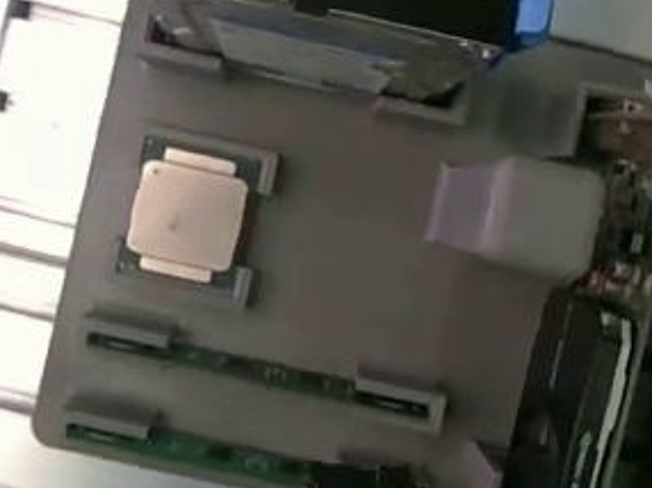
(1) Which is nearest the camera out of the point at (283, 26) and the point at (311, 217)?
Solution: The point at (283, 26) is closest.
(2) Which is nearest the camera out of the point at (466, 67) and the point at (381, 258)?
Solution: The point at (466, 67) is closest.
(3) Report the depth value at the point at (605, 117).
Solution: Maybe 32.6 centimeters.
